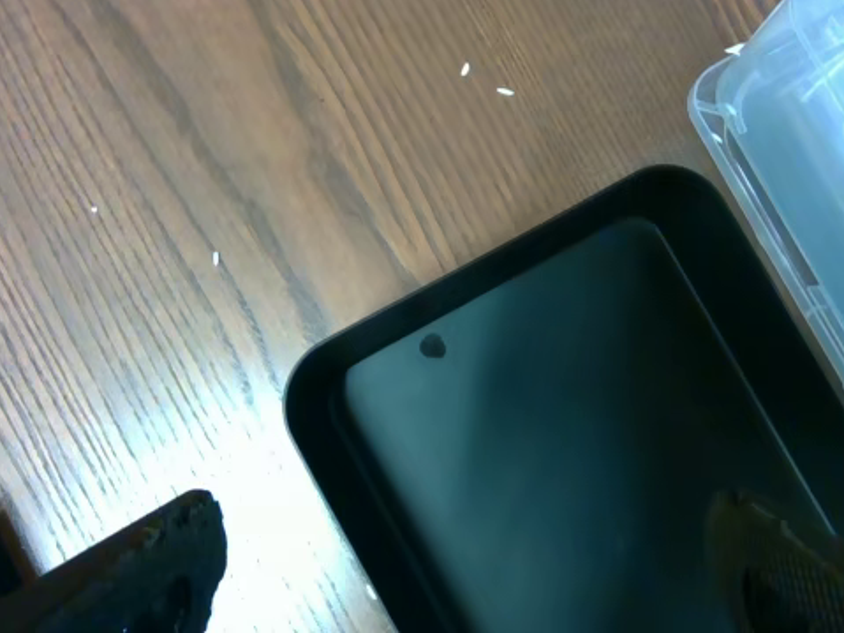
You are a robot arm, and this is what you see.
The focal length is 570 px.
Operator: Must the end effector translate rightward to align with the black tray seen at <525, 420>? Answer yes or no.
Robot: Yes
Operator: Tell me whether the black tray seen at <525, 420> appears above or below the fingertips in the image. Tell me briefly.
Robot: In the image, the black tray seen at <525, 420> is above the fingertips.
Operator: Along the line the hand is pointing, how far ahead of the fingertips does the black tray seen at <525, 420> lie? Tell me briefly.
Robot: 13.3cm in the pointing direction.
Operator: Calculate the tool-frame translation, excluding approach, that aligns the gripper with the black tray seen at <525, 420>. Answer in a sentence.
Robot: It's 2.9cm right and 7.8cm down.
